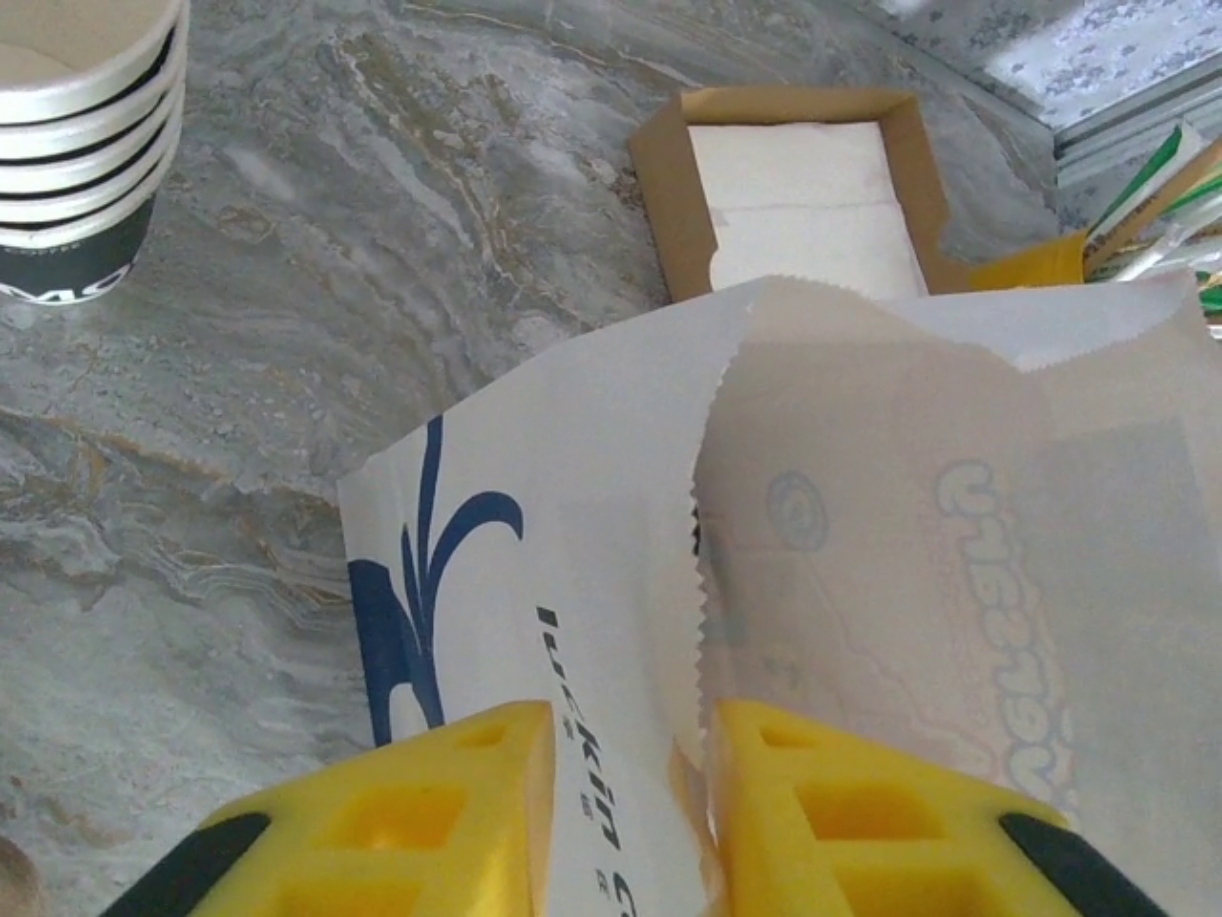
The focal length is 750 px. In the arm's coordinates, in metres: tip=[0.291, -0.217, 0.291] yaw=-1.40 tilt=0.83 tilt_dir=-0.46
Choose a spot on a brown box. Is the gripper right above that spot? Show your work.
Brown box: pixel (663, 157)
Spot straight below the gripper: (284, 643)
Error right in the image ~ 0.171 m
Error up in the image ~ 0.265 m
Image right, in the arm's axes = (cos(yaw), sin(yaw)) = (cos(-1.40), sin(-1.40)) = (0.170, -0.985)
Image up, in the arm's axes = (-sin(yaw), cos(yaw)) = (0.985, 0.170)
Move = error right * image right + error up * image up = 0.171 * (0.170, -0.985) + 0.265 * (0.985, 0.170) = (0.290, -0.123) m
Goal = tip + move = (0.291, -0.217) + (0.290, -0.123) = (0.581, -0.340) m
Length of the move = sqrt(0.290**2 + (-0.123)**2) = 0.315 m
Lined up (within 0.02 m)? 0.315 >= 0.02, so no
